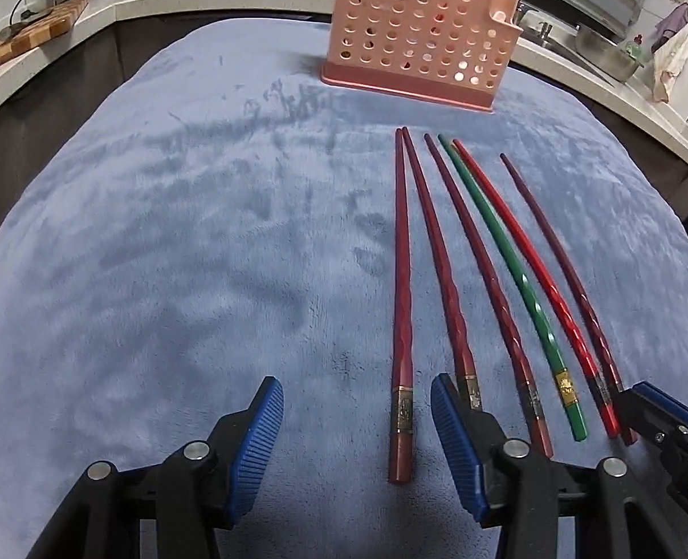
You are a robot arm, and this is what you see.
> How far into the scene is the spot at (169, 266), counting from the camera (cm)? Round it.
15 cm
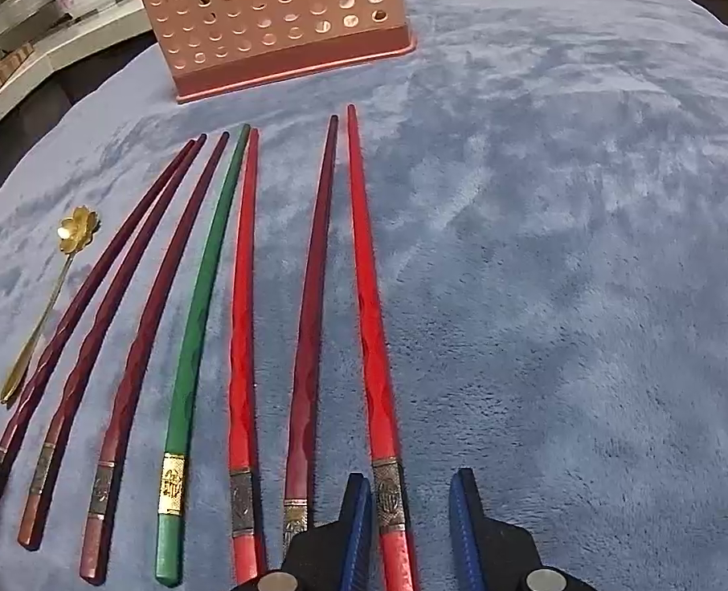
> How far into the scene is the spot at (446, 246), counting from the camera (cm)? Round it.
17 cm
